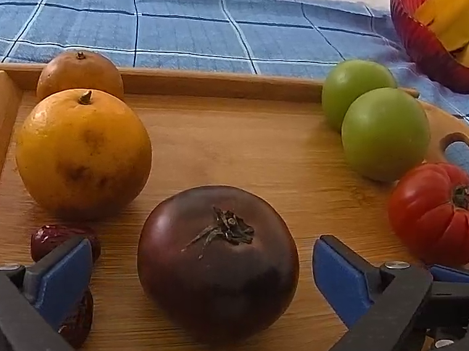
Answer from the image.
The span of the dark purple tomato at (218, 263) from edge to edge is 6 centimeters.
Depth-wise, of the wooden tray at (251, 143) and the dark purple tomato at (218, 263), the nearer is the dark purple tomato.
The picture puts the red ribbed tomato at (442, 211) at a depth of 22 centimeters.
